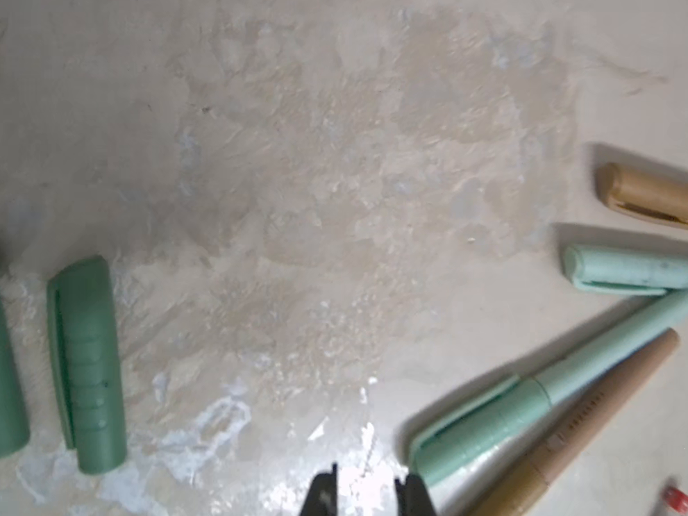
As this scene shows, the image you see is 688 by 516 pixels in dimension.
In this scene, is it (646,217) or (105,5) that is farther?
(646,217)

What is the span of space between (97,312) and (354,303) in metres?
0.077

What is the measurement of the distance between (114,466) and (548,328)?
0.514 ft

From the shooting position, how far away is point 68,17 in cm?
13.2

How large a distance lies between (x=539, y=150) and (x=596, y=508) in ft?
0.486

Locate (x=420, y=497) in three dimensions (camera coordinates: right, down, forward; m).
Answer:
(0.014, 0.040, 0.084)

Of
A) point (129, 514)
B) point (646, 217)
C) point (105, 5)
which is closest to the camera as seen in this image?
point (105, 5)

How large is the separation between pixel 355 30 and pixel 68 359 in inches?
4.94

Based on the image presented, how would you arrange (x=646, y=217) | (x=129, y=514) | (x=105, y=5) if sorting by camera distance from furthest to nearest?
(x=646, y=217) > (x=129, y=514) > (x=105, y=5)

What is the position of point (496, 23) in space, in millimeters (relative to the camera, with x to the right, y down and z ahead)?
(54, -78, 160)

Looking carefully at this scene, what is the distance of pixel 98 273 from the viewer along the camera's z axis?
0.135 meters

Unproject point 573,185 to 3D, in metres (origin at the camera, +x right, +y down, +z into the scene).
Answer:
(0.090, -0.027, 0.176)

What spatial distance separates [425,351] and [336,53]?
0.102 meters

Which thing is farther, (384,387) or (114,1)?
(384,387)

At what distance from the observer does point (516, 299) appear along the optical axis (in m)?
0.178

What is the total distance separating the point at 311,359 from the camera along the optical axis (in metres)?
0.162

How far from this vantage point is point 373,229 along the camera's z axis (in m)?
0.161

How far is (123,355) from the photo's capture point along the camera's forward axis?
14.9 centimetres

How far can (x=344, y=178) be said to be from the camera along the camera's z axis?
0.156 metres

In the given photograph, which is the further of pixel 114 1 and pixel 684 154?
pixel 684 154

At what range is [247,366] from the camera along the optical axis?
158mm

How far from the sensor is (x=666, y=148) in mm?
184

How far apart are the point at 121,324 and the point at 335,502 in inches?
3.65
